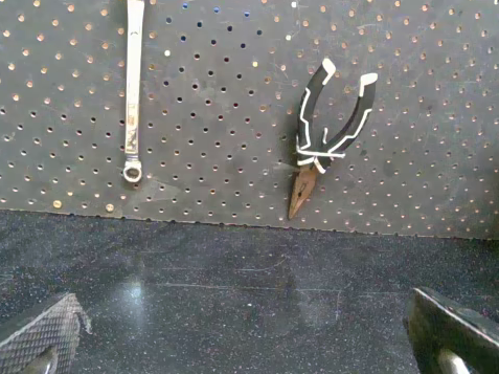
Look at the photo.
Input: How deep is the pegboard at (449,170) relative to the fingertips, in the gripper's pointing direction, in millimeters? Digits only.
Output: 278
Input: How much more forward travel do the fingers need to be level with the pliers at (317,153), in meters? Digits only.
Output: 0.217
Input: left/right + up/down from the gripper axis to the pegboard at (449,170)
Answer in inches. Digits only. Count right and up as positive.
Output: +8.5, -2.9
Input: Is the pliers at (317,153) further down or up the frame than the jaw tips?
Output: up
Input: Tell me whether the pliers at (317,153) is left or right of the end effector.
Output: right
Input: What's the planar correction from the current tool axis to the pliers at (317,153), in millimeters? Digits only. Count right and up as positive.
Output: +60, -34
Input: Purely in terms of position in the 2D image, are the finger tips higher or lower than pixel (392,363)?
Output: higher
